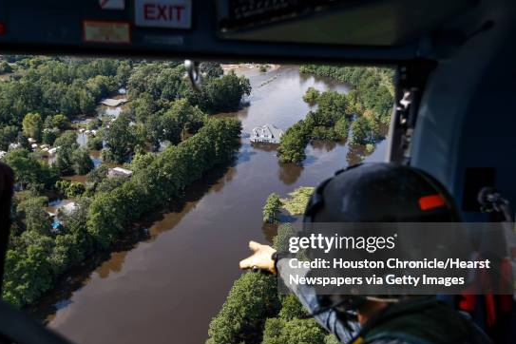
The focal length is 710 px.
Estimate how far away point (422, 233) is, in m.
1.505
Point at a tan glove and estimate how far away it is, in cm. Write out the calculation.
Position in the image: (259, 258)
Opposite edges: (239, 261), (273, 259)
Apparent size = √((273 - 239)² + (261 - 259)²) = 34 px
True size ≈ 9.7 cm
Depth = focal length · true size / apparent size = 710 · 9.7 / 34 = 202.6 cm
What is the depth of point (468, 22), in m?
2.036
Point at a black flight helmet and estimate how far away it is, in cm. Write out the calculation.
Position in the image: (380, 197)
Opposite edges: (312, 197), (450, 197)
Apparent size = 450 - 312 = 138 px
True size ≈ 29.4 cm
Depth = focal length · true size / apparent size = 710 · 29.4 / 138 = 151.3 cm
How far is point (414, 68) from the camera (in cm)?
225.5
